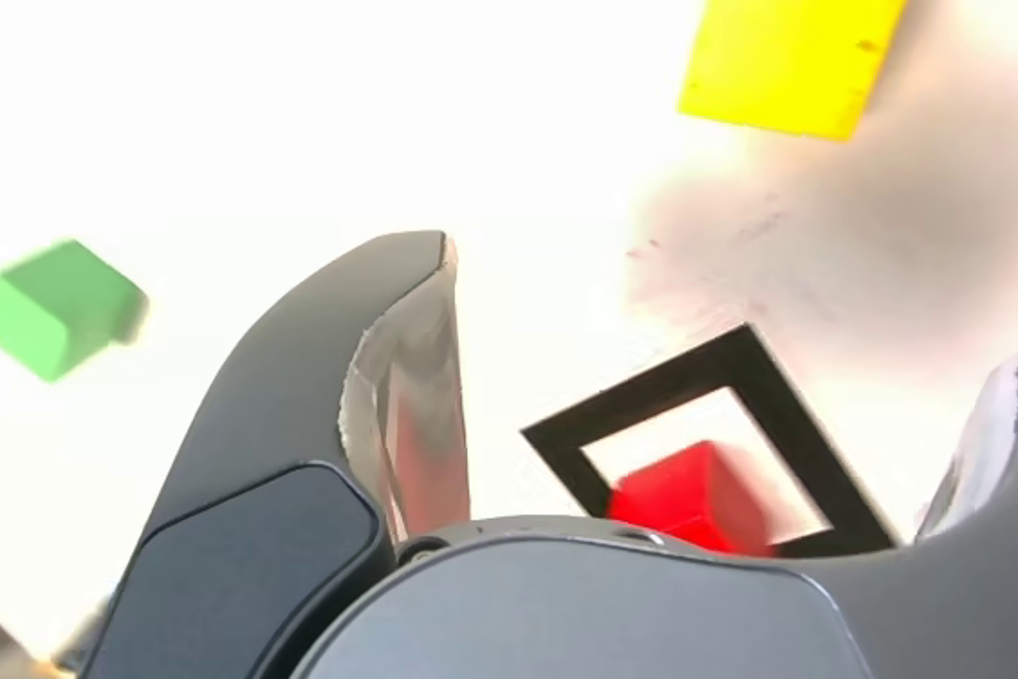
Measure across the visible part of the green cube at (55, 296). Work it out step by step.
Real size ≈ 4.7 cm
Edges: (33, 256), (88, 356)
Apparent size = √((88 - 33)² + (356 - 256)²) = 114 px
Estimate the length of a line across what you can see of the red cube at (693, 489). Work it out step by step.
Real size ≈ 4.8 cm
Edges: (635, 471), (764, 513)
Apparent size = √((764 - 635)² + (513 - 471)²) = 136 px
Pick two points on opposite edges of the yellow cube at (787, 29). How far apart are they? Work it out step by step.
Real size ≈ 3.9 cm
Edges: (707, 9), (885, 54)
Apparent size = √((885 - 707)² + (54 - 9)²) = 184 px
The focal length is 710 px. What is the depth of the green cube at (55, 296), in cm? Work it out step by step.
Depth = focal length × real size / apparent size = 710 × 4.7 / 114 = 29.3 cm
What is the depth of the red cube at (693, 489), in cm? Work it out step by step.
Depth = focal length × real size / apparent size = 710 × 4.8 / 136 = 25.1 cm
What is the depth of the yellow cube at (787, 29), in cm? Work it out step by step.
Depth = focal length × real size / apparent size = 710 × 3.9 / 184 = 15.0 cm
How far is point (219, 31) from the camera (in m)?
0.246
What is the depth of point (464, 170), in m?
0.240
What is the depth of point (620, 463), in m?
0.274
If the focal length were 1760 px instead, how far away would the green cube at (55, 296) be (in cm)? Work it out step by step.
Depth = focal length × real size / apparent size = 1760 × 4.7 / 114 = 72.6 cm
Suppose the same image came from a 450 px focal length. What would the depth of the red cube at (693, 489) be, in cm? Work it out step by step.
Depth = focal length × real size / apparent size = 450 × 4.8 / 136 = 15.9 cm
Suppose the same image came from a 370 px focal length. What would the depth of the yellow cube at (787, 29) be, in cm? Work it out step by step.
Depth = focal length × real size / apparent size = 370 × 3.9 / 184 = 7.8 cm
